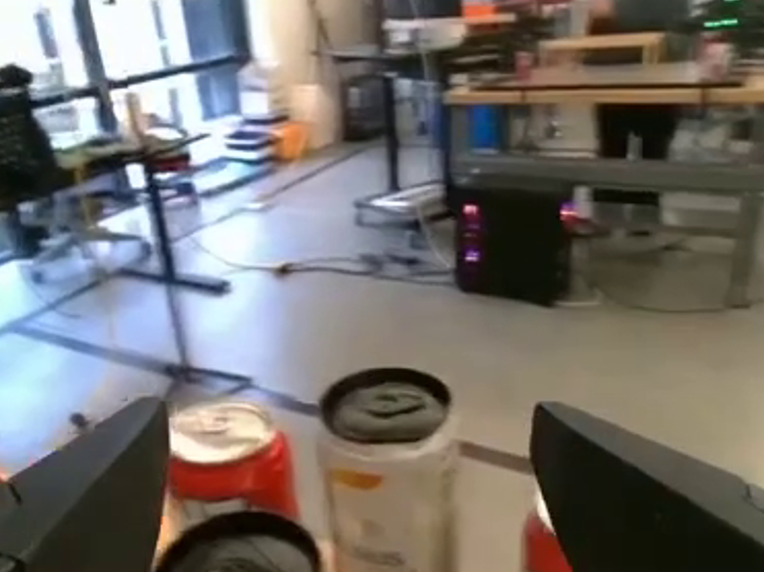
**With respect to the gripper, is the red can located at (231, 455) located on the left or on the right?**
left

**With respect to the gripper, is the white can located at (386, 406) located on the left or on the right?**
right

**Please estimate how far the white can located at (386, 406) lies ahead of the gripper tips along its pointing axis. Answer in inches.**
5.6 in

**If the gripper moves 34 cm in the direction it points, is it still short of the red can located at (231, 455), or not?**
no

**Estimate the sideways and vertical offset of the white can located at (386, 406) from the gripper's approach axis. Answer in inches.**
0.9 in to the right and 3.0 in down

